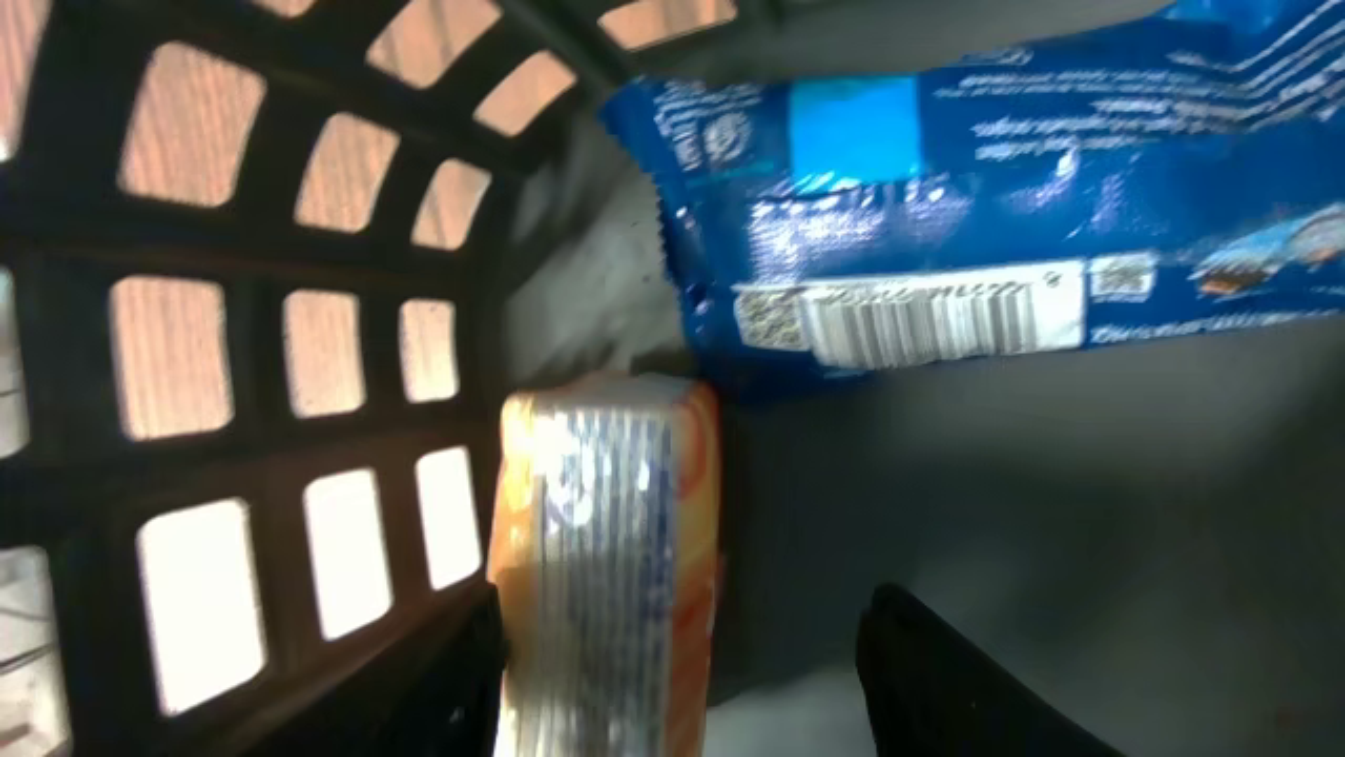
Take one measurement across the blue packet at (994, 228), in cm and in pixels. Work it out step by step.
Physical size ≈ 4.1 cm
Edge pixels: (972, 55), (1011, 353)
Size in pixels = √((1011 - 972)² + (353 - 55)²) = 301 px
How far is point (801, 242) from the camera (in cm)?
9.8
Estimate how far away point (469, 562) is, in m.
0.14
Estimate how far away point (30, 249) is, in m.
0.07
